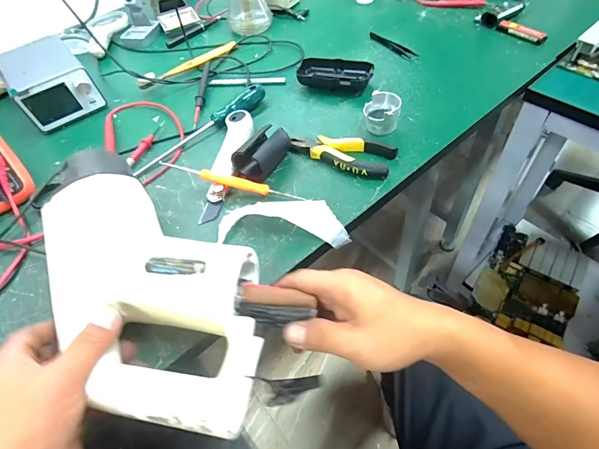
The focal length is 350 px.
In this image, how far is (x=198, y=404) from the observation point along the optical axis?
0.23 metres

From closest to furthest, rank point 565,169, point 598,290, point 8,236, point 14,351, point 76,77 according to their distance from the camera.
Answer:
point 14,351 → point 8,236 → point 76,77 → point 598,290 → point 565,169

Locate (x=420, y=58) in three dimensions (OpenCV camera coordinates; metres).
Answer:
(0.193, -0.262, 0.539)

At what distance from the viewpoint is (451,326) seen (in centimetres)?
25.3

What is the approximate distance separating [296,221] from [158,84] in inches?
14.69

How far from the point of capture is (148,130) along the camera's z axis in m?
0.52

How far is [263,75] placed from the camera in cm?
56.2

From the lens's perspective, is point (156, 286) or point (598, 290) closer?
point (156, 286)

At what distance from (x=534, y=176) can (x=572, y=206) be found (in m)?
0.51

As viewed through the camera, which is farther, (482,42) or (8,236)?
(482,42)

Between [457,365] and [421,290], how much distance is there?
0.86m

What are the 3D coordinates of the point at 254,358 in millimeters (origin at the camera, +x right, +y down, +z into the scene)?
(-33, 101, 266)

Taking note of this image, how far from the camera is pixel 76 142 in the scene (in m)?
0.53

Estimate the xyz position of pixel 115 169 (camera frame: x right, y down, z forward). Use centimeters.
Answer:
(-18.3, -5.5, 36.3)

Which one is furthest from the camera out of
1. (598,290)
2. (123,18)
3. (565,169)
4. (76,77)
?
(565,169)

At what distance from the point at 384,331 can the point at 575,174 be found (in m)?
1.42

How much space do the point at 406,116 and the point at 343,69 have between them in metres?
0.13

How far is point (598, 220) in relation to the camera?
1.19m

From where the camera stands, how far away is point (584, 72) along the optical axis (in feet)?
1.58

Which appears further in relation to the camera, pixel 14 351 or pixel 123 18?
pixel 123 18

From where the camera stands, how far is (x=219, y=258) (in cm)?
27.6

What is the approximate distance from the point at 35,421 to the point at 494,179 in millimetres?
722

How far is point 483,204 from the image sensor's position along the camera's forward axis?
2.364 feet
